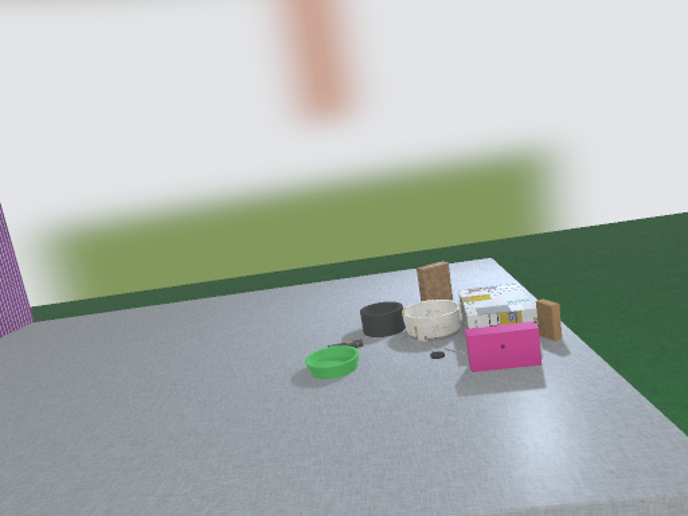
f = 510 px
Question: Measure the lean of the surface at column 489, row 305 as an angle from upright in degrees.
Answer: 90°

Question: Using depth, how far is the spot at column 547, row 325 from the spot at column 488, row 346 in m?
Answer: 0.159m

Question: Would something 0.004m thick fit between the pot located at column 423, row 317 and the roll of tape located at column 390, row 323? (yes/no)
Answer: yes

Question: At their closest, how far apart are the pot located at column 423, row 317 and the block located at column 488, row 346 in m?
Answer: 0.125m

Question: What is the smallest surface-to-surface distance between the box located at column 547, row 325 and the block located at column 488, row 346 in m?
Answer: 0.073m

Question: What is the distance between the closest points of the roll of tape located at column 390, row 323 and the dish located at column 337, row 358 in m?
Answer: 0.105m

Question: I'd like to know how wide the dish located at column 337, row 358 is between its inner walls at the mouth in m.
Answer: 0.090m

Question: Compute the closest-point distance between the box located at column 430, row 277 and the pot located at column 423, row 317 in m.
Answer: 0.104m

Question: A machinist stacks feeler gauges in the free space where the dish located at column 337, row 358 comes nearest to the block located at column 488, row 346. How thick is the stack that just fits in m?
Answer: 0.193m

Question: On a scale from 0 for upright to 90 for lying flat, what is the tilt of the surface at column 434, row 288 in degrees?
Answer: 0°

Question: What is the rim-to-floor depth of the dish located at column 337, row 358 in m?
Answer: 0.019m

